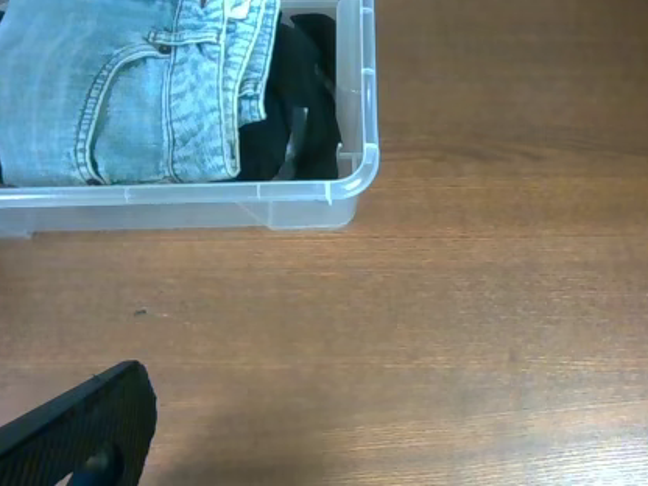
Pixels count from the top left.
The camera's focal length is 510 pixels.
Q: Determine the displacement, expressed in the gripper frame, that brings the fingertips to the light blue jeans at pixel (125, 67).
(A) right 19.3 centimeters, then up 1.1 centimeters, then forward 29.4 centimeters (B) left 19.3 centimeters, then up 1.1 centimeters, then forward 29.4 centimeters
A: (B)
